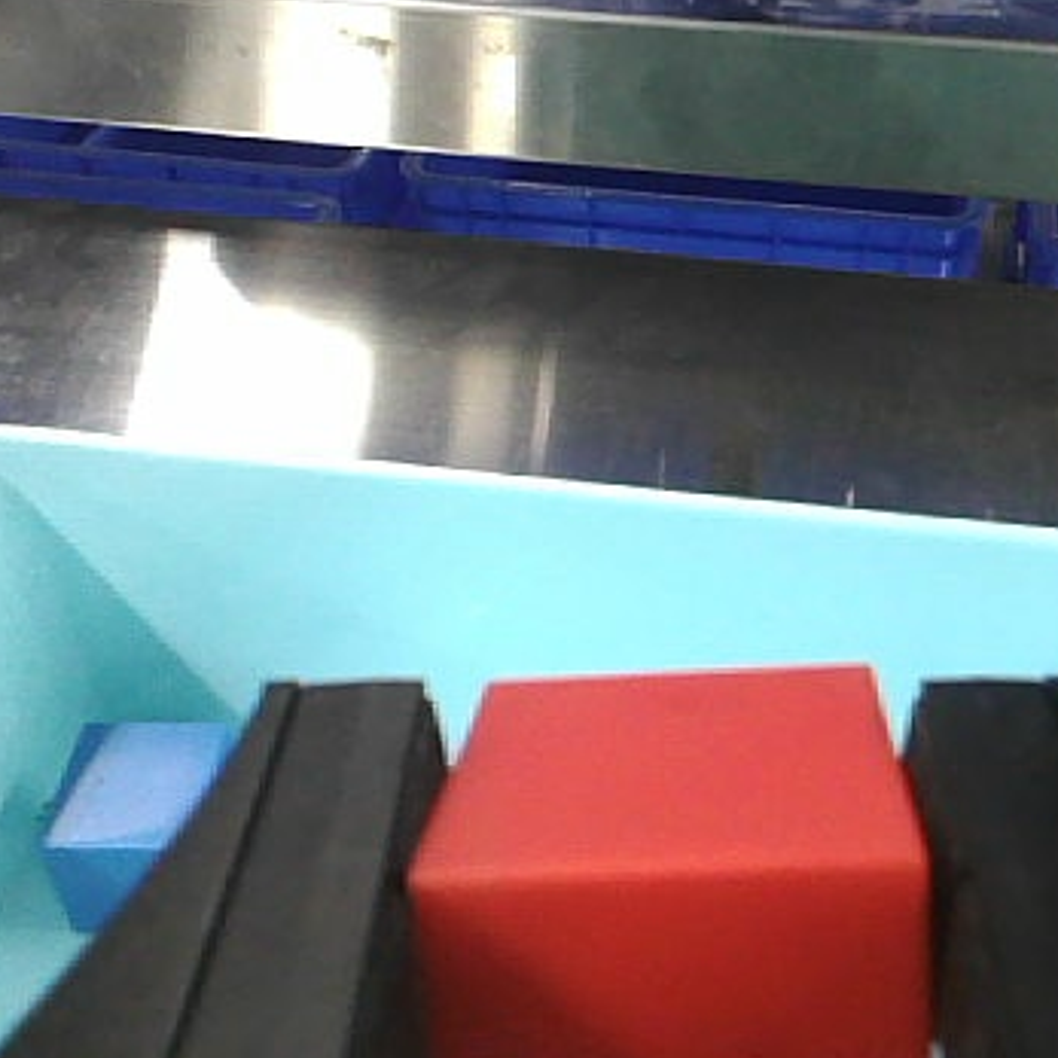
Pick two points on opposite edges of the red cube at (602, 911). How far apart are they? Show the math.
True size ≈ 3.1 cm
Opposite edges: (416, 911), (928, 911)
Size in pixels = 928 - 416 = 512 px
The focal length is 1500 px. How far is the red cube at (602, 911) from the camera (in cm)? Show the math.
Distance = focal length · true size / size in pixels = 1500 · 3.1 / 512 = 9.1 cm
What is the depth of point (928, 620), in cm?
33.9
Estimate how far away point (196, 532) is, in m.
0.36
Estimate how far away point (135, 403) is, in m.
0.52
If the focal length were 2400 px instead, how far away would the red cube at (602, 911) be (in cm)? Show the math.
Distance = focal length · true size / size in pixels = 2400 · 3.1 / 512 = 14.5 cm
